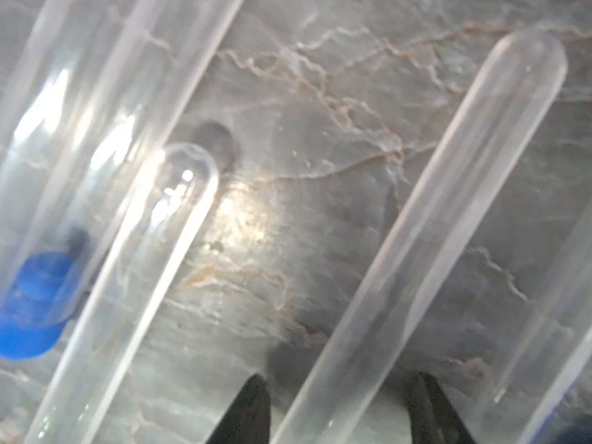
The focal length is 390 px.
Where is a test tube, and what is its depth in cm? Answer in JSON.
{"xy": [517, 83], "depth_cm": 7.8}
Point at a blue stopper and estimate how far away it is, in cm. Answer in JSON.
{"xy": [19, 332], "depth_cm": 8.5}
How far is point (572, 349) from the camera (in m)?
0.091
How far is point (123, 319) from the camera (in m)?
0.096
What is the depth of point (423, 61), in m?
0.078
